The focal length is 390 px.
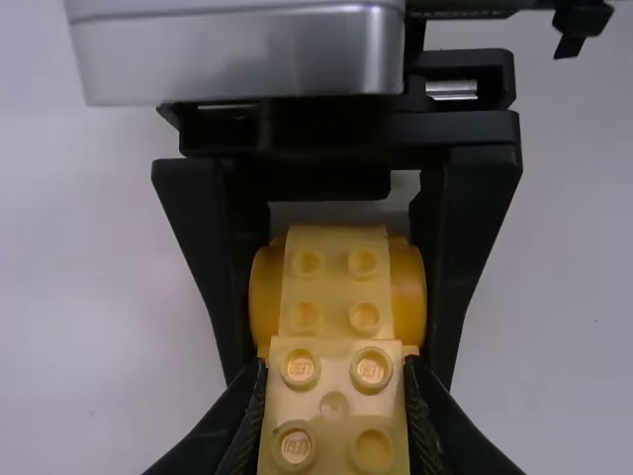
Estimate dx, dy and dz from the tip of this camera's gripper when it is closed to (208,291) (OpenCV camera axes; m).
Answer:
(-0.034, -0.020, 0.017)

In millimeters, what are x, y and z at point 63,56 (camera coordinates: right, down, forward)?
(-164, -116, 240)

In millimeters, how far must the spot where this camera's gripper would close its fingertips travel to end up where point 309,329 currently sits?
14

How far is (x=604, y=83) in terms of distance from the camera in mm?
221

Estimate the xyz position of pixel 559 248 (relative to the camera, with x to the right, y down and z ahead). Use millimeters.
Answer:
(101, 3, 165)

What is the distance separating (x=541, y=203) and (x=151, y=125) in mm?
201

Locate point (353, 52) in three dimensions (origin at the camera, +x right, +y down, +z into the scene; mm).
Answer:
(4, -27, 56)

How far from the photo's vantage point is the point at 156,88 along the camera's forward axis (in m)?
0.061

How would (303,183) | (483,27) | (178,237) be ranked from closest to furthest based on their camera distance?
1. (178,237)
2. (303,183)
3. (483,27)

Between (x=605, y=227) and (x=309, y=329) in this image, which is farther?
(x=605, y=227)

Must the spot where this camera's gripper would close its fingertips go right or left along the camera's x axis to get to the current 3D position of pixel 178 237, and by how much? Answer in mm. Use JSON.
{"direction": "left", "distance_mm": 41}

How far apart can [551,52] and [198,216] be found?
0.803 feet

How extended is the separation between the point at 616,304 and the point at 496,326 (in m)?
0.051

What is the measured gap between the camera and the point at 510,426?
13.0 centimetres

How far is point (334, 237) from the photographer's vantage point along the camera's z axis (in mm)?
115

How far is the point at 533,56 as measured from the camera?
0.235 meters

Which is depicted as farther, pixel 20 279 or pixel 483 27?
pixel 483 27

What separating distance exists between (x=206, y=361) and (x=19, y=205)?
0.404 feet

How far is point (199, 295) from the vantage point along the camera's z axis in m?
0.155

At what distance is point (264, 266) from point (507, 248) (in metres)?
0.108

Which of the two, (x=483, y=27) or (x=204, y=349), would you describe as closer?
(x=204, y=349)

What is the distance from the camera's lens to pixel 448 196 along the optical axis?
3.93 inches

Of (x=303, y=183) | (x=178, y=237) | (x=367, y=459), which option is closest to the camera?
(x=367, y=459)

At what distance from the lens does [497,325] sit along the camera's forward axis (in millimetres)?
148

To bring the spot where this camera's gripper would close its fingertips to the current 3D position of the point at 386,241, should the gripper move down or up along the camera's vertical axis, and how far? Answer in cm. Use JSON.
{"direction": "up", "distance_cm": 3.4}

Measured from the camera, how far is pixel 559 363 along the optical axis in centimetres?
14.1

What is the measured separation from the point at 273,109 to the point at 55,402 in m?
0.127
